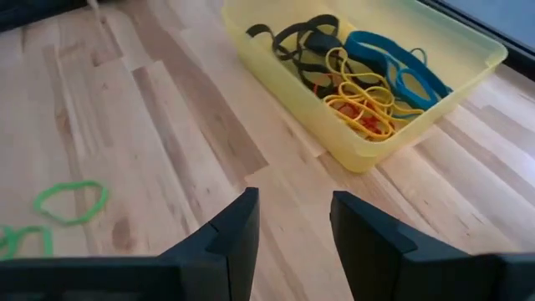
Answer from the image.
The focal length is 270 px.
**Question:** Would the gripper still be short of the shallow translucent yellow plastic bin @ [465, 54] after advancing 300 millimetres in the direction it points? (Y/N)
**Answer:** N

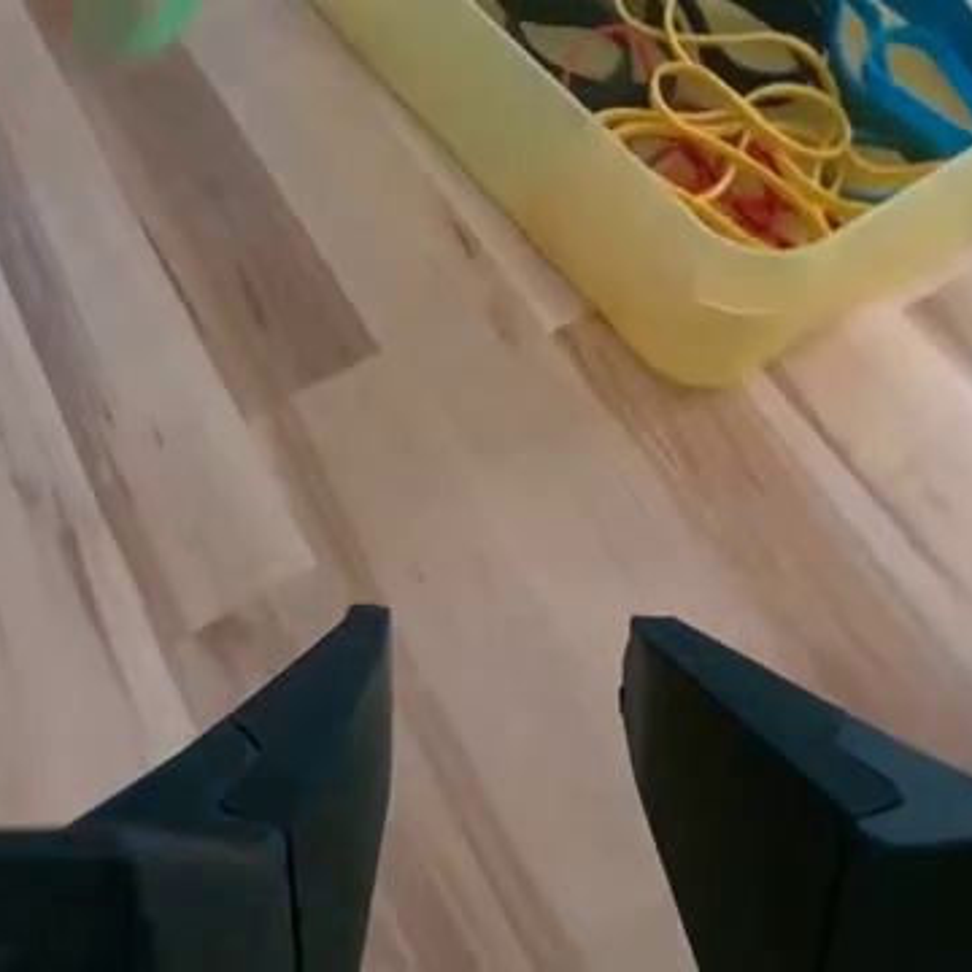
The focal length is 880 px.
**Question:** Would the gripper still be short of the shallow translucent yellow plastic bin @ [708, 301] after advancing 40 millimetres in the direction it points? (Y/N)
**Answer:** Y

